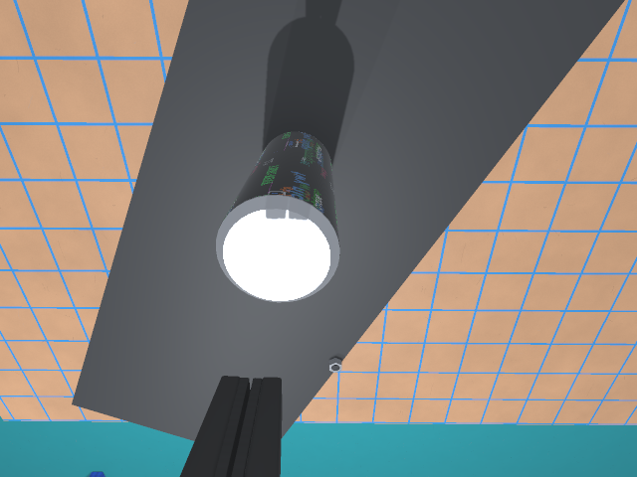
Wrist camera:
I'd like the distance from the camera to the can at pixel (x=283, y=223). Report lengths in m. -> 0.138m.
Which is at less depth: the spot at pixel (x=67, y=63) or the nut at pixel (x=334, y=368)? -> The spot at pixel (x=67, y=63).
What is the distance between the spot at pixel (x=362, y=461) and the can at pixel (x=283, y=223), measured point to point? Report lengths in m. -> 1.864m.
